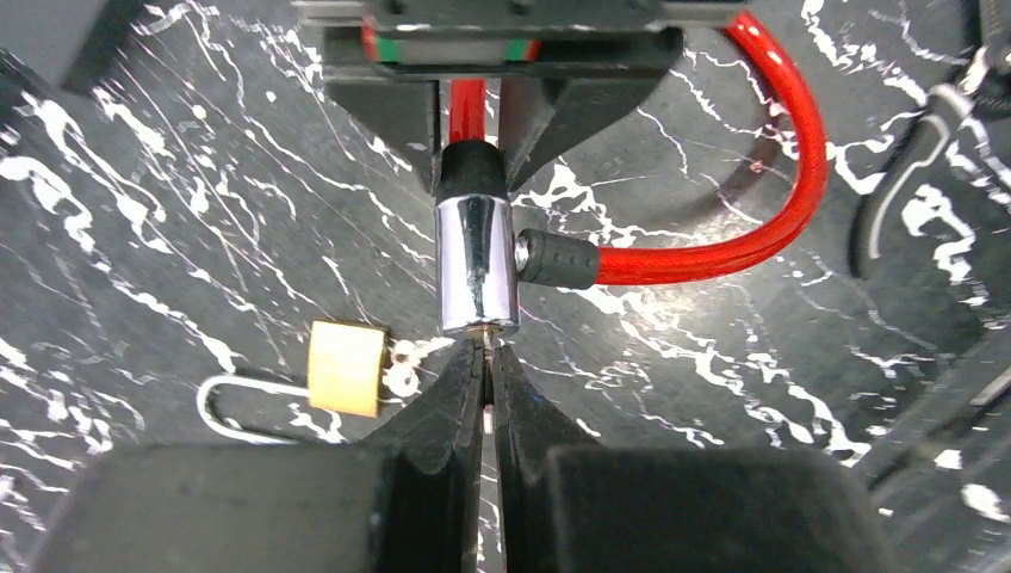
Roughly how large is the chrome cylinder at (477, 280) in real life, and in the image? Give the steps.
Actual span ≈ 4.1 cm
Edges: (472, 193), (480, 330)
Span in the image = √((480 − 472)² + (330 − 193)²) = 137 px
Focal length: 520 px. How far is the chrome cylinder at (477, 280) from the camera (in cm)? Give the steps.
Distance from the camera = focal length × actual span / span in the image = 520 × 4.1 / 137 = 15.6 cm
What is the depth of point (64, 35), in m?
0.30
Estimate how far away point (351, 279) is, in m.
0.33
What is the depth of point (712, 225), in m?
0.30
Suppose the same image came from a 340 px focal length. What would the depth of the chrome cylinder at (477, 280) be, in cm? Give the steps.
Distance from the camera = focal length × actual span / span in the image = 340 × 4.1 / 137 = 10.2 cm
